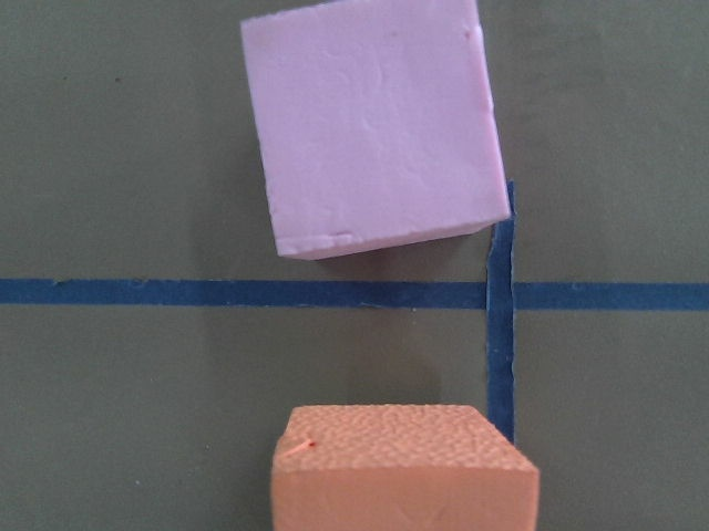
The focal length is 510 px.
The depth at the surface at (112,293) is 19.4 centimetres.
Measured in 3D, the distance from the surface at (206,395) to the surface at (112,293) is 5.2 centimetres.
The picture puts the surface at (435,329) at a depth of 18.6 centimetres.
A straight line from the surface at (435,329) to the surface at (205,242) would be 9.1 centimetres long.
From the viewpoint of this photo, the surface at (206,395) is 19.1 centimetres away.
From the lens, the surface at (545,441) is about 18.4 centimetres away.
